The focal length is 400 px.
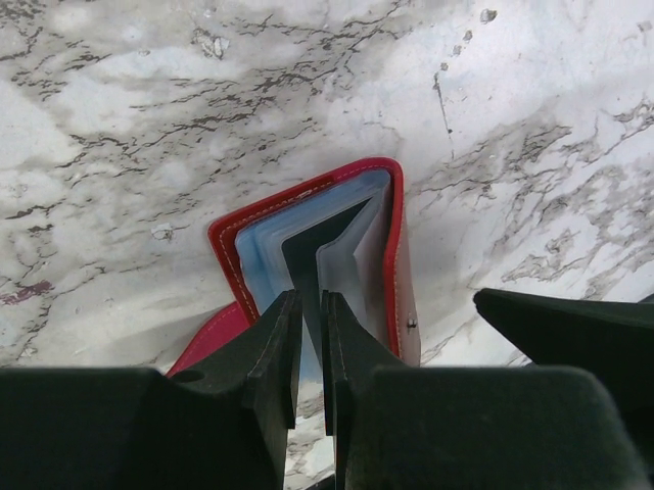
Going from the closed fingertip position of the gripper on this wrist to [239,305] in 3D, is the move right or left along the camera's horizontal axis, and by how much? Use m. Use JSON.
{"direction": "left", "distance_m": 0.034}

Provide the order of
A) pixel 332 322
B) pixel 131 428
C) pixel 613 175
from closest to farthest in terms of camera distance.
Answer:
pixel 131 428
pixel 332 322
pixel 613 175

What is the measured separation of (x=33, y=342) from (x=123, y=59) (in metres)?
0.107

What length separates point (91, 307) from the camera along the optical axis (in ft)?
0.498

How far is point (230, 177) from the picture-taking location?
155 millimetres

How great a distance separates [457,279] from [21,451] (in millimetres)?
241

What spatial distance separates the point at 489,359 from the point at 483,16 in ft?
0.792

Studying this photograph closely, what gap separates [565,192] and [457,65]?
0.442 ft

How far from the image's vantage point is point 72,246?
140 mm

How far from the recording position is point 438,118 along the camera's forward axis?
18.8 cm

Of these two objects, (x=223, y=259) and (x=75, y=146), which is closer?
(x=75, y=146)

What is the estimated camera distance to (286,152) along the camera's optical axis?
0.161 metres

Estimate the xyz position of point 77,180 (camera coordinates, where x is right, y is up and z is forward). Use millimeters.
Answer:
(-84, 23, 131)

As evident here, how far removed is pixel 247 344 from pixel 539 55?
0.202m

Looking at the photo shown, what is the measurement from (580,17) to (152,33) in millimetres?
204

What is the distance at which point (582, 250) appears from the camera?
1.001 ft

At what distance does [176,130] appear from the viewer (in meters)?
0.138

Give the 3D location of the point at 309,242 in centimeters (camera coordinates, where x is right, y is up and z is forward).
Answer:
(-0.9, 0.3, 16.3)

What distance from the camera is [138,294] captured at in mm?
158

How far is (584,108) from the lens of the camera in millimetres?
232

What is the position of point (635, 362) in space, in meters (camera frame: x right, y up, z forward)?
(0.118, -0.044, 0.153)

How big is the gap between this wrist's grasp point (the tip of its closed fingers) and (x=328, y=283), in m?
0.019

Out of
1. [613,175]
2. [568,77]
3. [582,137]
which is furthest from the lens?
[613,175]

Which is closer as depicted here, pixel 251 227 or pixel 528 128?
pixel 251 227

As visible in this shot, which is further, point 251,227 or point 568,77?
point 568,77

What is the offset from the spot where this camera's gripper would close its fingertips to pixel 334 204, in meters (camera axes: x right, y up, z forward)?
(0.008, 0.038, 0.020)

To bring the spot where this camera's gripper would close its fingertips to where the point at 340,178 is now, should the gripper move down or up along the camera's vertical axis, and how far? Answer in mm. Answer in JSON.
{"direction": "up", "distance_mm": 50}
